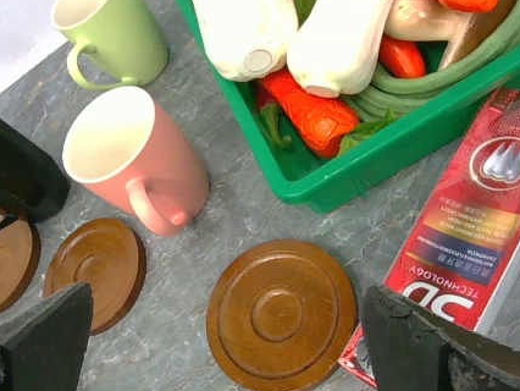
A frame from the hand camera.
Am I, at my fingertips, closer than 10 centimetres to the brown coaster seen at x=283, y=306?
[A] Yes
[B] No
[B] No
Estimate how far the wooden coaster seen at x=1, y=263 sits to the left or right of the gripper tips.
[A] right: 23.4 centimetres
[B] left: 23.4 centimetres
[B] left: 23.4 centimetres
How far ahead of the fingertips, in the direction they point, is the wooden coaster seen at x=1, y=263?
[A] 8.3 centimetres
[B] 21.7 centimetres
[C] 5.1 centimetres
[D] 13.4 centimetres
[B] 21.7 centimetres
